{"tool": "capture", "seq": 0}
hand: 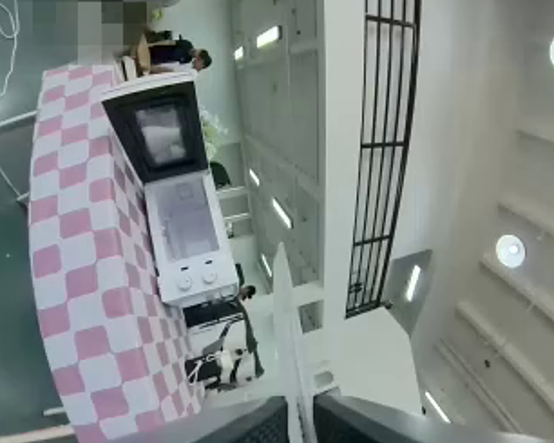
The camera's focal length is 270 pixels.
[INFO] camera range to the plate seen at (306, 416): 0.10 m
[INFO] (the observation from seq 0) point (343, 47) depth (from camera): 2.58 m
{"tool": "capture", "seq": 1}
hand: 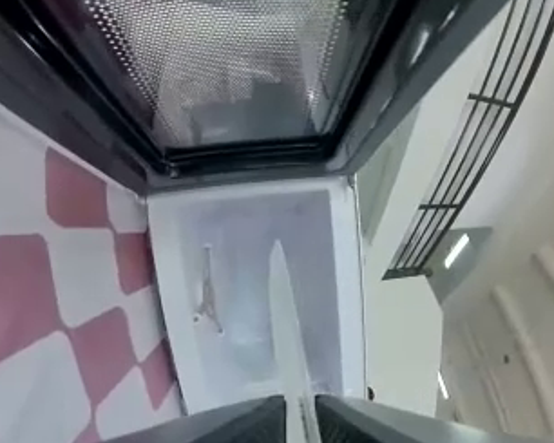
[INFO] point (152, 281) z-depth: 0.32 m
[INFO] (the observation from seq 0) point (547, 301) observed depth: 2.87 m
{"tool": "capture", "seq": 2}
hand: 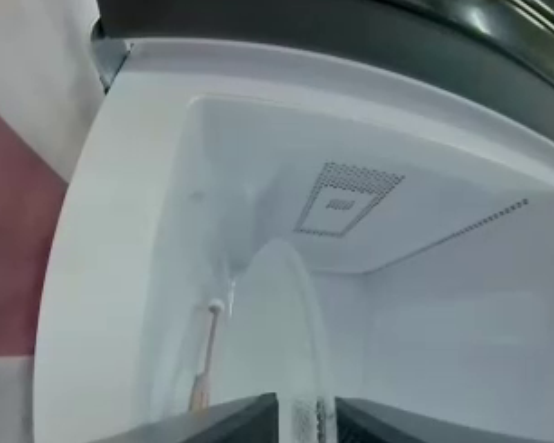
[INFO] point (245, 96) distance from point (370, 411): 0.12 m
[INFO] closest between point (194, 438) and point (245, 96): point (194, 438)
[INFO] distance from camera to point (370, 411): 0.08 m
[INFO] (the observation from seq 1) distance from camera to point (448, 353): 4.62 m
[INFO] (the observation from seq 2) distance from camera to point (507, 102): 0.08 m
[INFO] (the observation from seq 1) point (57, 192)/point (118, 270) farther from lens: point (118, 270)
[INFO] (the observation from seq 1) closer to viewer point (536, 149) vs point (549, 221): point (536, 149)
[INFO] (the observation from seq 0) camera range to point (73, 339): 0.52 m
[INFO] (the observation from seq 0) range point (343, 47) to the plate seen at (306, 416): 3.17 m
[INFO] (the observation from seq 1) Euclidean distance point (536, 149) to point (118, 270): 3.91 m
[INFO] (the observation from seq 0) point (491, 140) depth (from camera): 3.41 m
